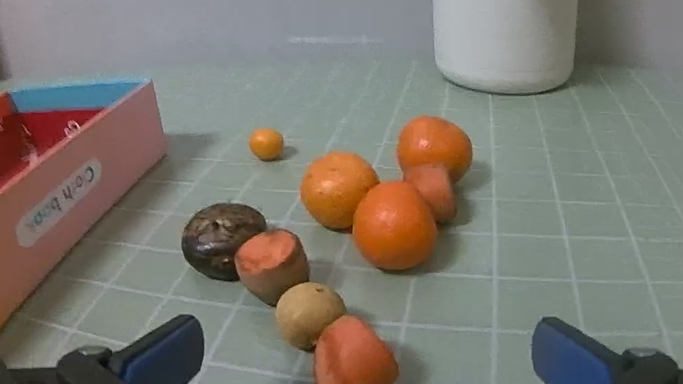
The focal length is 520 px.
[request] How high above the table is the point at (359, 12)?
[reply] Roughly 0.044 m.
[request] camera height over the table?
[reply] Roughly 0.153 m.
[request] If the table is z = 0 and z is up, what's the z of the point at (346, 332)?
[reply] Roughly 0.029 m.
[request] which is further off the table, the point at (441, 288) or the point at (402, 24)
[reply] The point at (402, 24).
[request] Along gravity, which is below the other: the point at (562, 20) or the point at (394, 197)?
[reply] The point at (394, 197).
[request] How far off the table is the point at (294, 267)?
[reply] Roughly 0.021 m.
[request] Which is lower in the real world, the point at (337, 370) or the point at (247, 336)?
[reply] The point at (247, 336).
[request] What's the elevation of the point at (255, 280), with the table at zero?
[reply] Roughly 0.019 m.
